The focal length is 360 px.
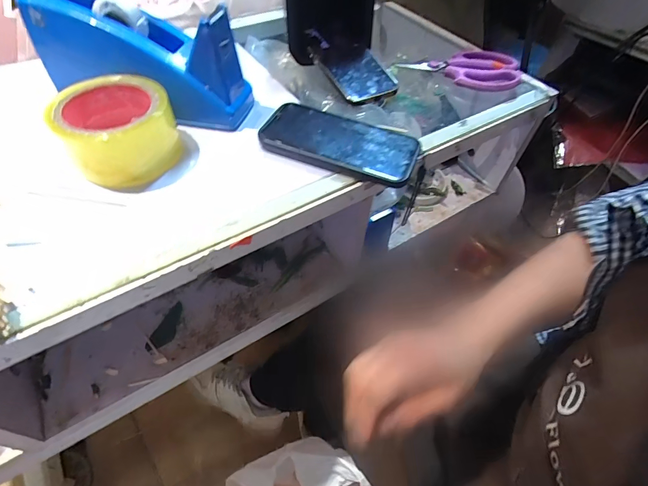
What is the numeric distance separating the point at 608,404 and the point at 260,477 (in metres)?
0.589

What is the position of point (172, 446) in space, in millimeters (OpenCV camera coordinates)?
(-357, 479, 850)

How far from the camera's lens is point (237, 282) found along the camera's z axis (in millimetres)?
467

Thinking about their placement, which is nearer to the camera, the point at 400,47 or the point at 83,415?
the point at 83,415

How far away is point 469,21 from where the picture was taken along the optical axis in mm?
774

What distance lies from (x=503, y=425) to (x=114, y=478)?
2.946ft

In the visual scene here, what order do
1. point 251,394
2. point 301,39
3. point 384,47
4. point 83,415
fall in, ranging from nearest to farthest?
1. point 83,415
2. point 301,39
3. point 384,47
4. point 251,394

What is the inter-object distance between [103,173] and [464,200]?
495 millimetres

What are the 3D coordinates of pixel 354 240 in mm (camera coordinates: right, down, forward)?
(39, -3, 466)

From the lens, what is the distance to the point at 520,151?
0.532 metres

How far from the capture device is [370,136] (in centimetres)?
37.8

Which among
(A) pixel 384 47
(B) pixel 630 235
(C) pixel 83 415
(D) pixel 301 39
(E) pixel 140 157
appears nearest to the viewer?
(B) pixel 630 235

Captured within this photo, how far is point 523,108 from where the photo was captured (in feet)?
1.467

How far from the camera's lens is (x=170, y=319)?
17.00 inches

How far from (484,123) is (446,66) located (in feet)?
0.373

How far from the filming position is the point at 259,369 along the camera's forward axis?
71.7 centimetres

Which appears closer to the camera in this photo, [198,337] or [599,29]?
[198,337]

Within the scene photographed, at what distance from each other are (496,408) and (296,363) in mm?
383

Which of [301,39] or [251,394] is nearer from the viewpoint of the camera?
[301,39]

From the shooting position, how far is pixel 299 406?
0.695m

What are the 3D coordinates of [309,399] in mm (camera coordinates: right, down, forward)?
(-28, 300, 691)

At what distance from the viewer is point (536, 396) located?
37.2 cm

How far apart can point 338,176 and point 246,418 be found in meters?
0.587
